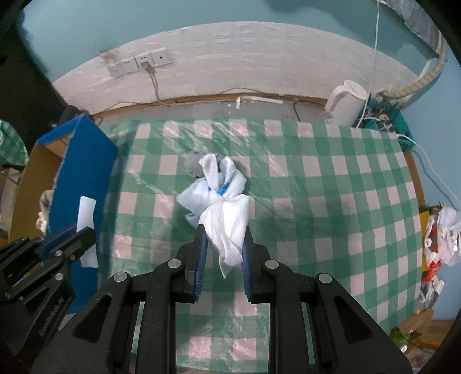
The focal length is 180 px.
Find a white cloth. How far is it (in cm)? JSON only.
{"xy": [226, 183], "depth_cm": 23.0}
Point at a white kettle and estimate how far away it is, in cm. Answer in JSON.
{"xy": [346, 101], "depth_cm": 52.7}
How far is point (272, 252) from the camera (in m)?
0.23
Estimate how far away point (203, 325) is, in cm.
18.7
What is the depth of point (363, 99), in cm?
47.2
